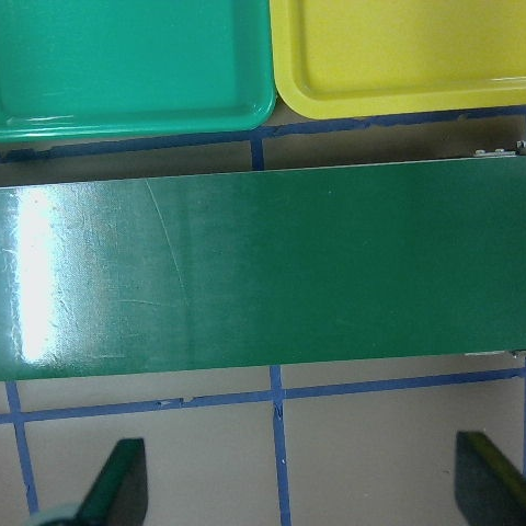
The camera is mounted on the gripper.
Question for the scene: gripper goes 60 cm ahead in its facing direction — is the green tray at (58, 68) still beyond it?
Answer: no
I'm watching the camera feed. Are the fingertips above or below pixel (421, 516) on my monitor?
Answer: above
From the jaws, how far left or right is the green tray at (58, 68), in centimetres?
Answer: 18.0 to the left
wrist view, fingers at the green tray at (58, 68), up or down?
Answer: up
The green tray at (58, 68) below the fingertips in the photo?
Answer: no
